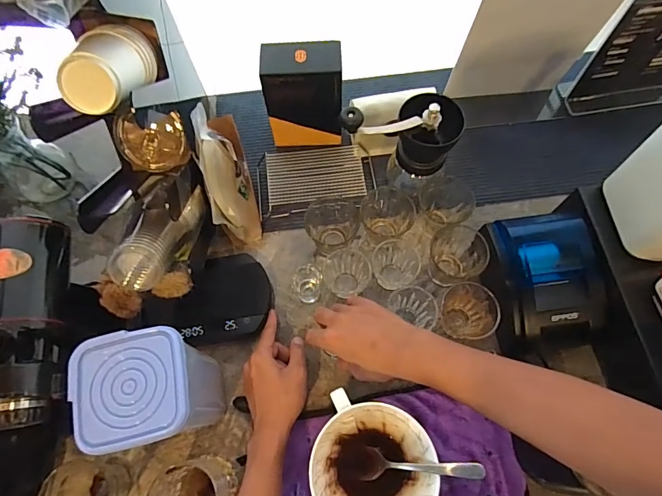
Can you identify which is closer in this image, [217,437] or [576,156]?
[217,437]

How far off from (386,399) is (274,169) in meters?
0.383

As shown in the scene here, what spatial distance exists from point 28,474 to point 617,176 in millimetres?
815

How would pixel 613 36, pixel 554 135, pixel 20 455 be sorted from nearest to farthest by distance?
pixel 20 455 → pixel 613 36 → pixel 554 135

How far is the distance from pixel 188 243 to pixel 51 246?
0.150 meters

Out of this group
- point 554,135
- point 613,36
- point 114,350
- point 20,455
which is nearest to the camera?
point 114,350

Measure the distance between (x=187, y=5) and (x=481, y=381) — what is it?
0.927 meters

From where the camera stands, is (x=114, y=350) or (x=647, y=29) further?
(x=647, y=29)

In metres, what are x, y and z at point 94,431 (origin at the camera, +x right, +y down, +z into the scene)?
(-0.219, 0.170, 0.373)

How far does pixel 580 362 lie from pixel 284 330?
421 mm

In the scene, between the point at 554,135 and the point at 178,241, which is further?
the point at 554,135

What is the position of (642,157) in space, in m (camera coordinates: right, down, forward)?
(0.364, -0.107, 0.474)

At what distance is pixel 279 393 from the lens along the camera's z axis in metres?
0.484

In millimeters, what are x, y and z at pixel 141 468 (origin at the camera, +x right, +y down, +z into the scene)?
(-249, 290, 529)

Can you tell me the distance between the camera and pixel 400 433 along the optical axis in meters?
0.393

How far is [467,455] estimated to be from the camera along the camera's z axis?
1.711ft

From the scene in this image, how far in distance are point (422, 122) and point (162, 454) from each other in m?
0.555

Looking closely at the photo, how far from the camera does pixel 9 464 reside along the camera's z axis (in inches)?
18.13

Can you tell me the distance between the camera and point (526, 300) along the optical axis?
1.717 feet

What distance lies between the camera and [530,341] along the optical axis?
56.2cm

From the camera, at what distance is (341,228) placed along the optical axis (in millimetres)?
643

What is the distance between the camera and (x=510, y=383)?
1.178ft

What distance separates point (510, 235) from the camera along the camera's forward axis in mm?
531
